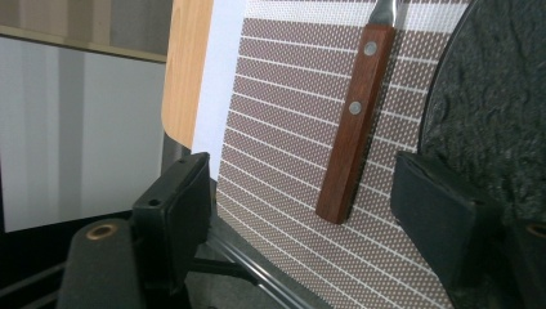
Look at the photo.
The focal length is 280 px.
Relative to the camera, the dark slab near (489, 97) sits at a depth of 0.092 m.
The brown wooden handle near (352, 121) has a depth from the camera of 0.134 m.
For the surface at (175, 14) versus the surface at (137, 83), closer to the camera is the surface at (175, 14).
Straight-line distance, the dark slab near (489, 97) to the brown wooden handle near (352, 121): 0.054 m.
